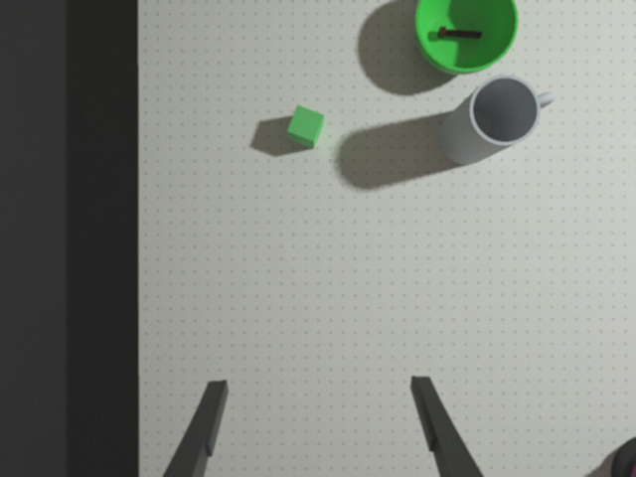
the cube seen at x=305, y=126 distance from lens (inches):
15.9
the spot at pixel x=478, y=177 z-depth (inches):
17.2
depth reading for the mug seen at x=495, y=116 (inches):
16.5
the spot at pixel x=611, y=244 to the bowl seen at x=468, y=18 dist (inches):
12.3
